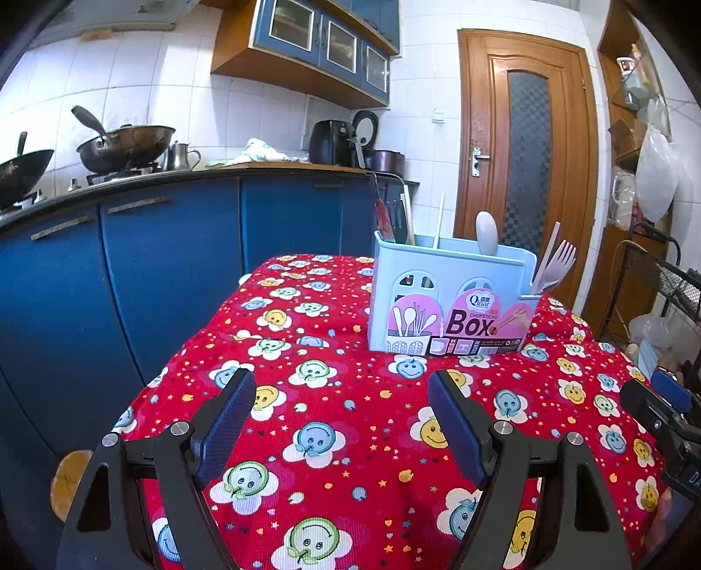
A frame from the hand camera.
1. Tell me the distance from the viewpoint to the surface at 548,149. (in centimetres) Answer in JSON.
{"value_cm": 101.0}
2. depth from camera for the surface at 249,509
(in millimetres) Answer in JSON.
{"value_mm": 111}
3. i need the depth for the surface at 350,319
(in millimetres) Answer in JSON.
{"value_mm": 323}
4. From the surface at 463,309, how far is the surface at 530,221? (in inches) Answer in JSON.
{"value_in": 56.8}
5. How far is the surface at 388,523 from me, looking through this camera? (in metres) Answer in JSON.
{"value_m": 0.108}
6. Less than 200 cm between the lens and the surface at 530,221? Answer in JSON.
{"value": true}
